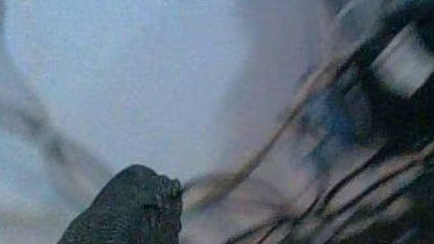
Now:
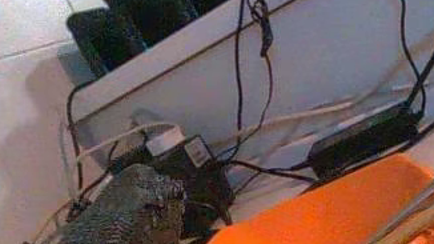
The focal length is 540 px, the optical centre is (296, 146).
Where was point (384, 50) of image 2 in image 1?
out of view
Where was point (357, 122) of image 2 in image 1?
out of view
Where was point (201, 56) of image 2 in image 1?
out of view
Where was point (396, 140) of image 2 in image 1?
out of view
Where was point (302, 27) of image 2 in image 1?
out of view
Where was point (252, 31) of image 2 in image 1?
out of view
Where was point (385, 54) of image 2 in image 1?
out of view
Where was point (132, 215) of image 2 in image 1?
on the gripper
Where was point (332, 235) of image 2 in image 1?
out of view
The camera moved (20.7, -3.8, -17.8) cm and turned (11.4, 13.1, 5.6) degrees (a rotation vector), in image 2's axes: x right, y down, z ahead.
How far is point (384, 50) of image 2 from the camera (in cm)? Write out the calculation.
Same point in image 1: out of view, so can't triangulate
Depth by eye ~ 59.8 cm
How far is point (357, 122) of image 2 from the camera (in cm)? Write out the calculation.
Same point in image 1: out of view, so can't triangulate
Depth by eye ~ 63.7 cm
